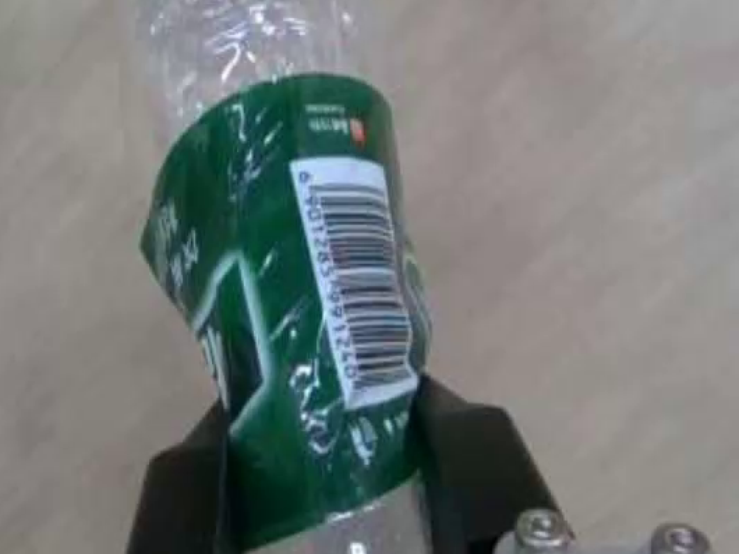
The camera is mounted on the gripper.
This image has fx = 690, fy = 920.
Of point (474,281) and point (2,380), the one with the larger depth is point (474,281).
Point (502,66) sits 260 mm from the camera.
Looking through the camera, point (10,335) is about 186 mm away.
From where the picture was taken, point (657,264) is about 245 mm away.
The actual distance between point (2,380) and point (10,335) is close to 10 mm.
